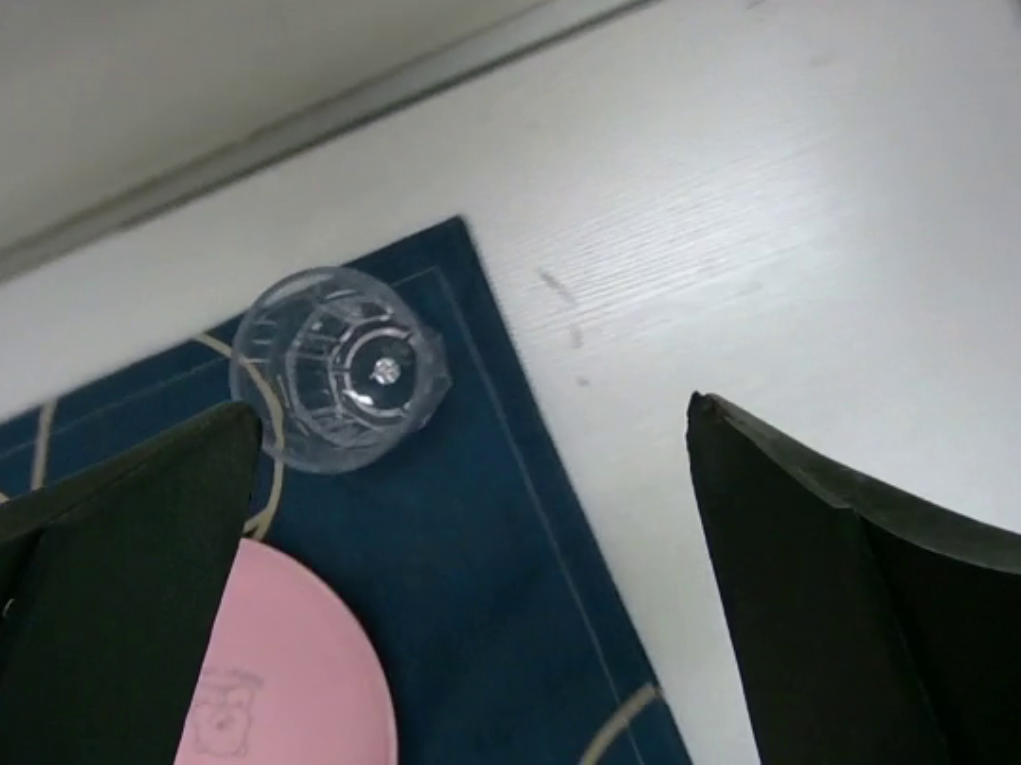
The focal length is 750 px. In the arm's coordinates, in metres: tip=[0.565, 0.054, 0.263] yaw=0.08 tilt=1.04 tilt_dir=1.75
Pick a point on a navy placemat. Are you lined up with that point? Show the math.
Navy placemat: at (458, 546)
Where the gripper would land if it went straight down: (560, 428)
Offset right in the image ~ -0.051 m
Offset up in the image ~ -0.057 m
Image right, in the arm's axes = (cos(yaw), sin(yaw)) = (cos(0.08), sin(0.08)) = (0.997, 0.080)
Image up, in the arm's axes = (-sin(yaw), cos(yaw)) = (-0.080, 0.997)
Move = offset right * image right + offset up * image up = -0.051 * (0.997, 0.080) + (-0.057) * (-0.080, 0.997) = (-0.046, -0.061) m
Goal = tip + move = (0.565, 0.054) + (-0.046, -0.061) = (0.519, -0.007) m
Length of the move = sqrt((-0.046)**2 + (-0.061)**2) = 0.076 m
Lined up (within 0.02 m)? 0.076 >= 0.02, so no
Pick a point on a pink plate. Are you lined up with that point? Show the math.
Pink plate: at (294, 690)
Where the gripper would land if it went straight down: (560, 428)
Offset right in the image ~ -0.134 m
Offset up in the image ~ -0.128 m
Image right, in the arm's axes = (cos(yaw), sin(yaw)) = (cos(0.08), sin(0.08)) = (0.997, 0.080)
Image up, in the arm's axes = (-sin(yaw), cos(yaw)) = (-0.080, 0.997)
Move = offset right * image right + offset up * image up = -0.134 * (0.997, 0.080) + (-0.128) * (-0.080, 0.997) = (-0.123, -0.138) m
Goal = tip + move = (0.565, 0.054) + (-0.123, -0.138) = (0.442, -0.084) m
Length of the move = sqrt((-0.123)**2 + (-0.138)**2) = 0.185 m
Lined up (within 0.02 m)? 0.185 >= 0.02, so no
